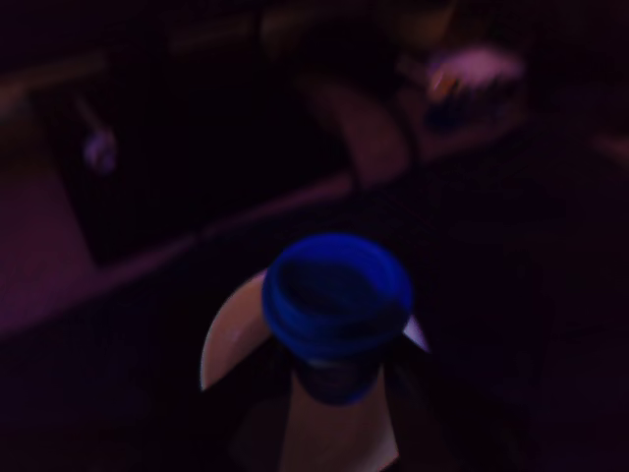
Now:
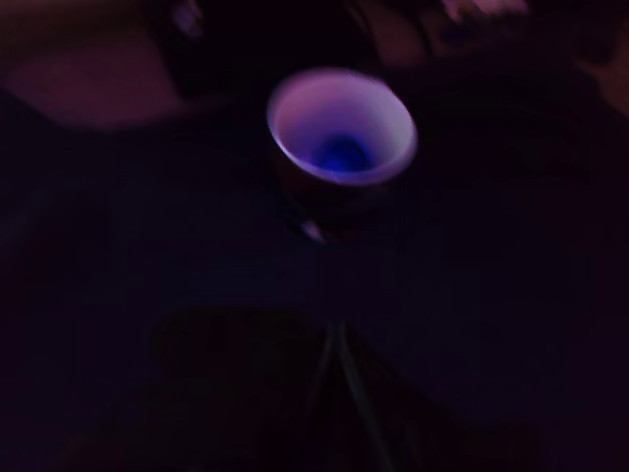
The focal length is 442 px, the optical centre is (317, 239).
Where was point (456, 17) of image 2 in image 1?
[440, 96]
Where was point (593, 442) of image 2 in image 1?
out of view
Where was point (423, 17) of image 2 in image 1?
[401, 100]
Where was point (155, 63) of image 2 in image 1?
[60, 216]
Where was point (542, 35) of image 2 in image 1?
[550, 113]
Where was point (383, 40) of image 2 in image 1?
[356, 141]
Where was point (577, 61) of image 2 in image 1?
[597, 140]
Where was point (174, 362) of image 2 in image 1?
out of view
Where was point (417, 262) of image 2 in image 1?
out of view
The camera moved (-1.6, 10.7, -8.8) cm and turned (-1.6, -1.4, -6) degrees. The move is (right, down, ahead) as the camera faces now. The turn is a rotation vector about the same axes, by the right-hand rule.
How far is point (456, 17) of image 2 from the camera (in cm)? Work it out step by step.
Match in image 1: (440, 96)
Lens distortion: small
Corrected for the turn = (440, 96) rotated by (1.6, 1.4, 6) degrees = (468, 96)
Disparity in y = 96 - 17 = 79 px
Pixels from centre = 96 - 239 = -143 px
Depth = (focal length · move down - pixels from centre · move ahead) / disparity = (442 · 10.7 - (-143) · (-8.8)) / 79 = (4729.4 - 1258.4) / 79 = 3471 / 79 = 43.9 cm
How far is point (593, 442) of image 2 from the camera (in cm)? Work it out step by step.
Match in image 1: out of view, so can't triangulate
Estimated depth ≈ 24.7 cm
